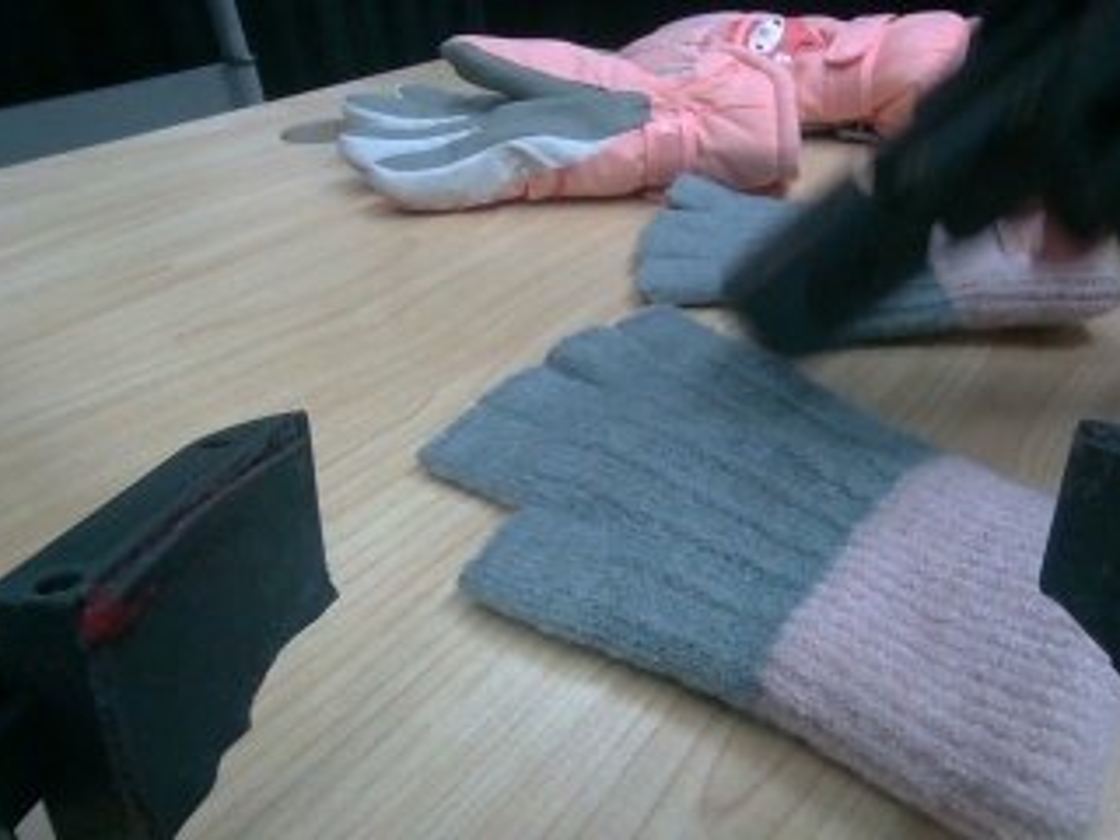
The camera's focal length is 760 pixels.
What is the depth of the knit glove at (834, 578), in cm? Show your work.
True span ~ 15.3 cm
Endpoints: (477, 408), (1119, 714)
Apparent span = sqrt((1119 - 477)**2 + (714 - 408)**2) = 711 px
Depth = focal length * true span / apparent span = 760 * 15.3 / 711 = 16.4 cm
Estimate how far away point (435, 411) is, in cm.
21.8
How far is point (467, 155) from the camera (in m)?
0.321
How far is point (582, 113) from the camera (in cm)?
33.0
